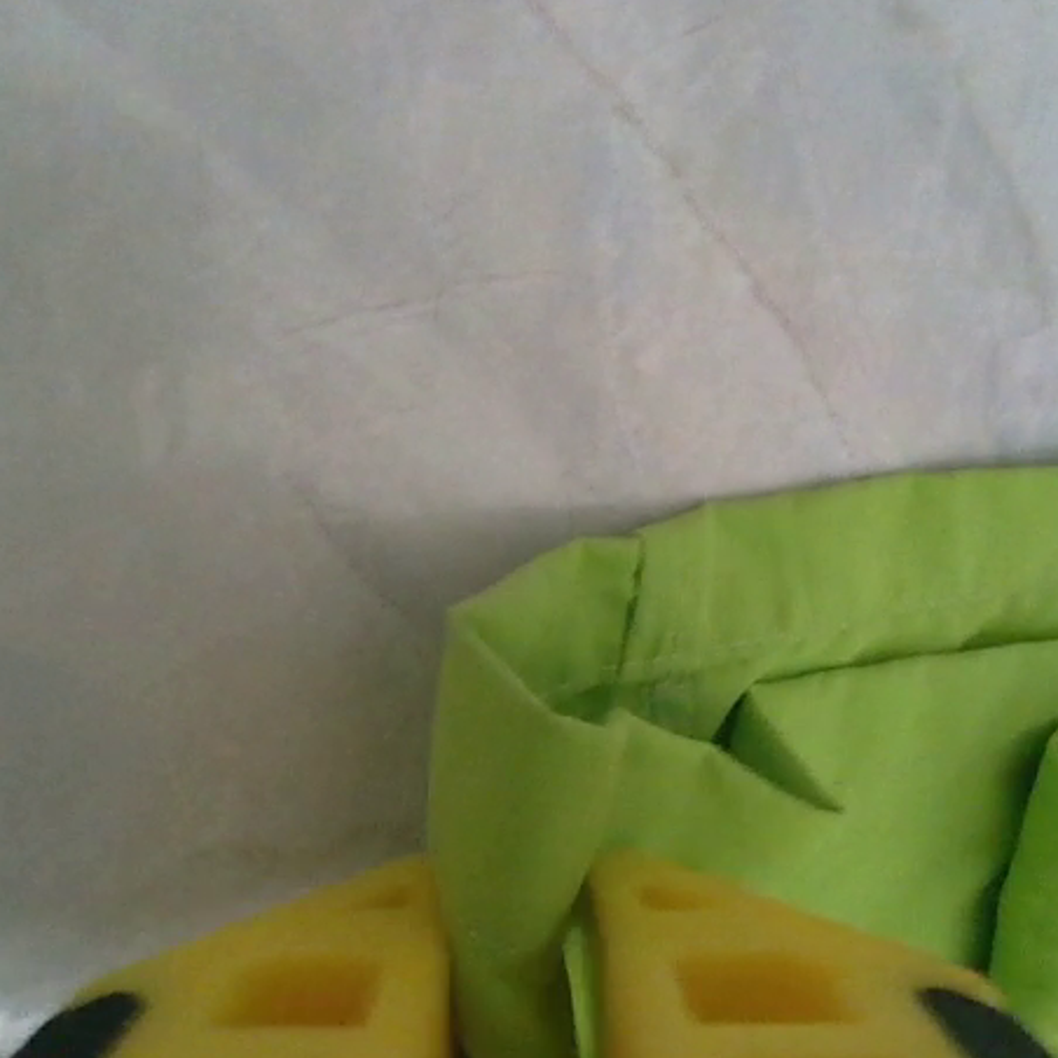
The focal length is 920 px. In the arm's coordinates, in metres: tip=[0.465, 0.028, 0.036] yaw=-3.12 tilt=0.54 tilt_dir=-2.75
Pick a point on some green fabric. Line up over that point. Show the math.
Green fabric: pixel (523, 925)
Where the gripper would land: (528, 898)
Gap right in the image ≈ -0.008 m
Gap up in the image ≈ 0.009 m, after correcting for the viewing angle (in raw pixels, the point is below the landing spot)
Image right, in the arm's axes = (cos(yaw), sin(yaw)) = (cos(-3.12), sin(-3.12)) = (-1.000, -0.022)
Image up, in the arm's axes = (-sin(yaw), cos(yaw)) = (0.022, -1.000)
Move = gap right × image right + gap up × image up = -0.008 × (-1.000, -0.022) + 0.009 × (0.022, -1.000) = (0.008, -0.009) m
Goal = tip + move = (0.465, 0.028) + (0.008, -0.009) = (0.473, 0.019) m
Length of the move = √(0.008² + (-0.009)²) = 0.012 m
Lined up already (within 0.02 m)? 0.012 < 0.02, so yes
